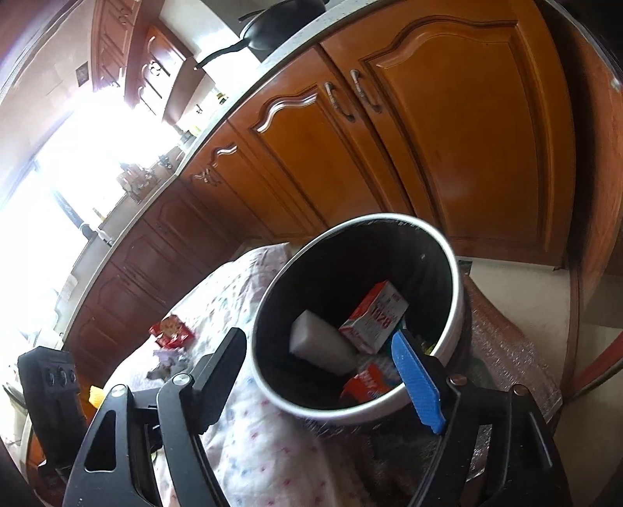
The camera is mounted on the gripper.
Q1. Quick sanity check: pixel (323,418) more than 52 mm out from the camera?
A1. yes

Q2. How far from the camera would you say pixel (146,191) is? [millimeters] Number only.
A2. 1406

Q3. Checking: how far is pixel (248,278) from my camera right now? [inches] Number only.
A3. 14.0

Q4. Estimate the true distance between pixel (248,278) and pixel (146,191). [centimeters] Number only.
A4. 168.7

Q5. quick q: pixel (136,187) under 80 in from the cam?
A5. yes

